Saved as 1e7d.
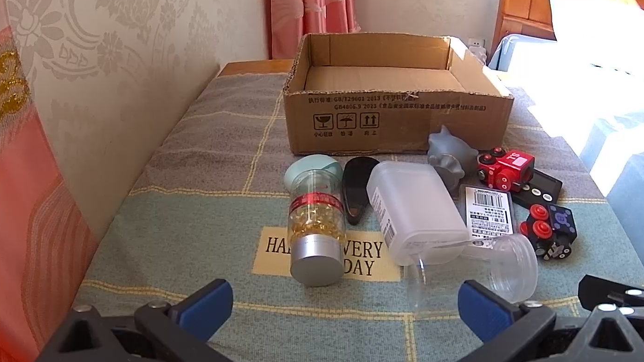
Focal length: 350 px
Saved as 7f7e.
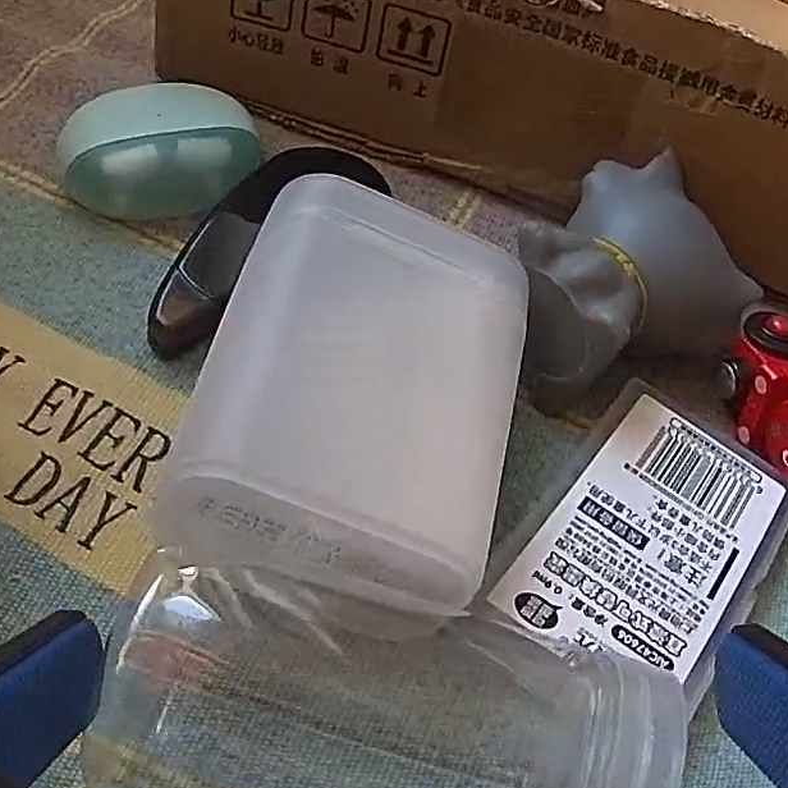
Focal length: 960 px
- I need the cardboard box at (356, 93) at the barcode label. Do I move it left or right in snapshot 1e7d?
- Right.
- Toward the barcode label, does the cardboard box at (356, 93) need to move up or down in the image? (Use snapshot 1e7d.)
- Down.
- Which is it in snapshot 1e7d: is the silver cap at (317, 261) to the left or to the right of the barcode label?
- Left.
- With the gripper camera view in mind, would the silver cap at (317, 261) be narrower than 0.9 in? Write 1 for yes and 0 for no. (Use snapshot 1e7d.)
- 0
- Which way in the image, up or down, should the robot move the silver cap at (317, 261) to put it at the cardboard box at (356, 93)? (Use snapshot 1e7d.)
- Up.
